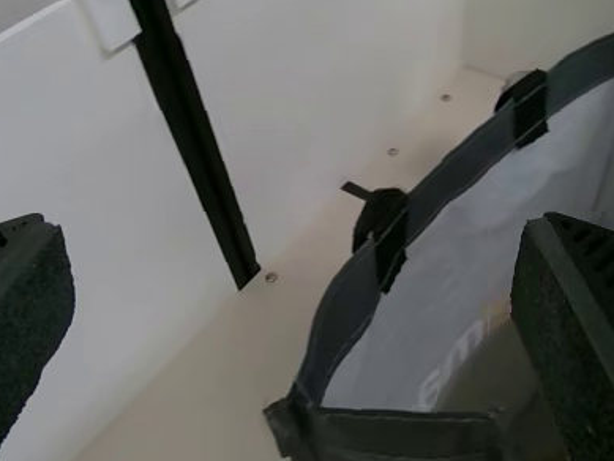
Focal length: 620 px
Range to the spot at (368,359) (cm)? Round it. 28 cm
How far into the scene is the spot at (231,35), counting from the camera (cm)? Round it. 56 cm
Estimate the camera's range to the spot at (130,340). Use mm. 641 mm
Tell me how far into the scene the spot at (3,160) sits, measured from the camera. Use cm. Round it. 45 cm
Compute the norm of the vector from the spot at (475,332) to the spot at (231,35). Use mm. 343 mm
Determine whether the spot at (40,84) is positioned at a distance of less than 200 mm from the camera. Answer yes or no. no
